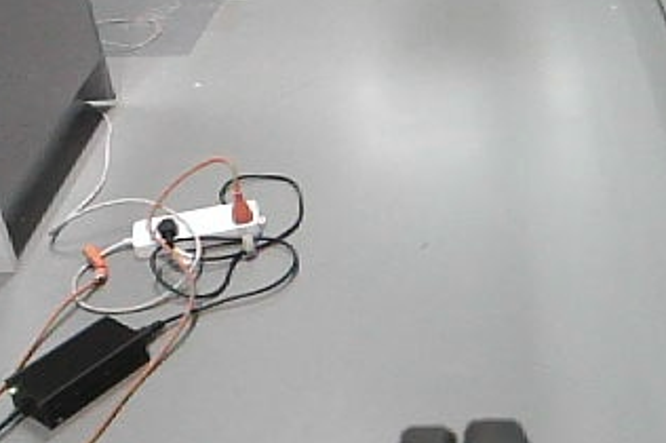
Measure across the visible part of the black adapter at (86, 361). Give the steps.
Real size ≈ 9.6 cm
Endpoints: (72, 338), (106, 392)
Size in pixels = sqrt((106 - 72)^2 + (392 - 338)^2) = 64 px
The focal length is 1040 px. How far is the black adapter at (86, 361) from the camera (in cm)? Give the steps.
Distance = focal length * real size / size in pixels = 1040 * 9.6 / 64 = 156.0 cm
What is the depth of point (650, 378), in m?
1.455
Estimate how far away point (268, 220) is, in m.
1.844
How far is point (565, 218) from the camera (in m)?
1.807
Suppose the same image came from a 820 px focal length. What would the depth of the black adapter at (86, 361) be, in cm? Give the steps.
Distance = focal length * real size / size in pixels = 820 * 9.6 / 64 = 123.0 cm
